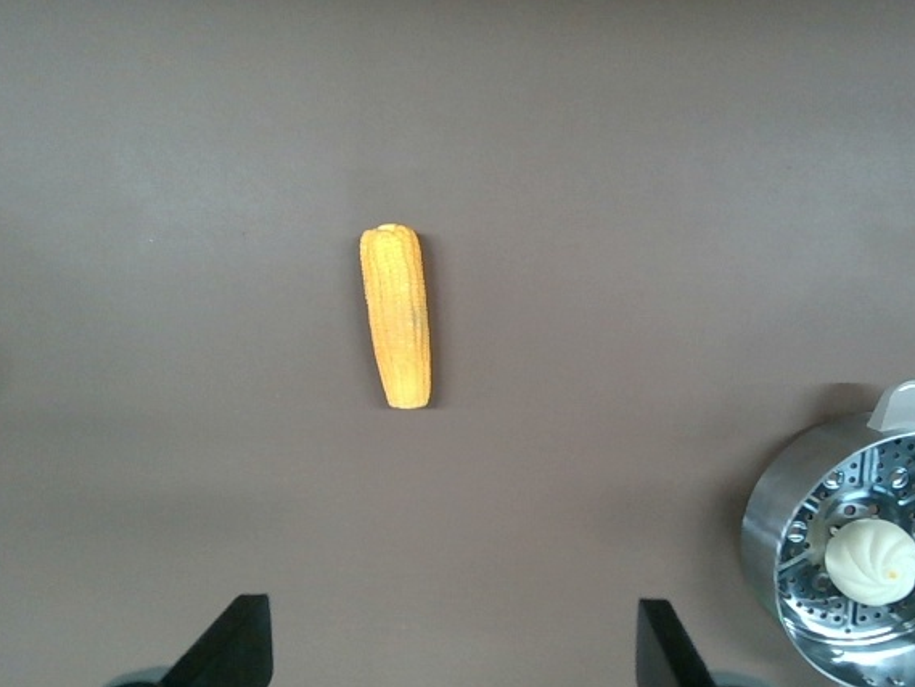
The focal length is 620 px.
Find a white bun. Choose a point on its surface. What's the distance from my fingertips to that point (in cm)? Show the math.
Where the fingertips would meet: pixel (460, 613), depth ≈ 16.4 cm
White bun: pixel (870, 560), depth ≈ 54.8 cm
Ahead = object depth - fingertip depth = 54.8 - 16.4 = 38.4 cm
Right of the fingertips ≈ 33.9 cm
Down from the fingertips ≈ 9.5 cm
Total distance = √(ahead² + right² + down²) = √(38.4² + 33.9² + 9.5²) = 52.1 cm
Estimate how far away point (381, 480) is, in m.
0.582
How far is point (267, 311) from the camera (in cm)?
55.3
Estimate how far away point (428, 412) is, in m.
0.571
